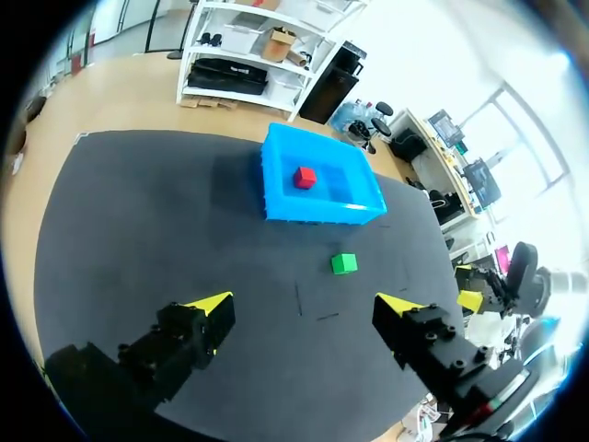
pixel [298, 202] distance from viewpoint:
10 in.
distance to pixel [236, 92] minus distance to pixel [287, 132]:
40 in.
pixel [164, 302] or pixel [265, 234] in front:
Pixel [164, 302].
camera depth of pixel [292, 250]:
12 in.
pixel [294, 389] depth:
8 in.
